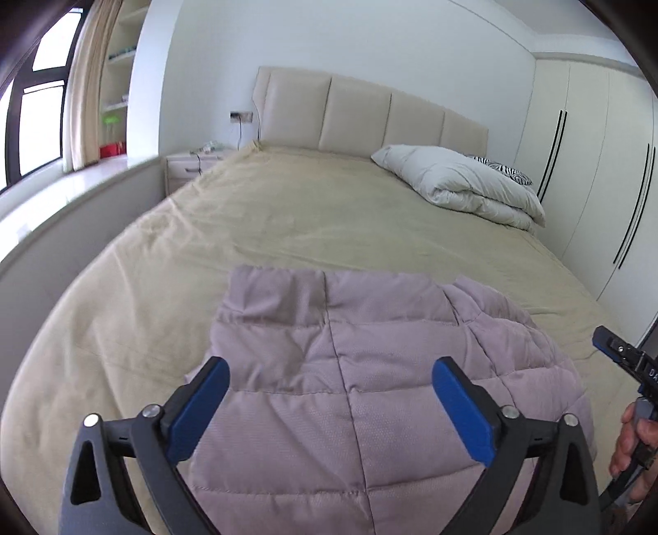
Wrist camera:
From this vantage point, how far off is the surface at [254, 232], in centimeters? 46.2
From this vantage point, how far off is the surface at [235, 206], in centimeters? 55.7
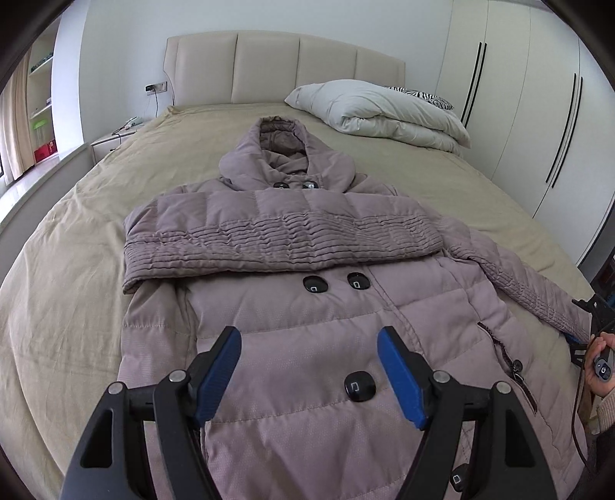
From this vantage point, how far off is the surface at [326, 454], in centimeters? 11.9
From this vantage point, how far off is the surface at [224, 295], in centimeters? 20.2
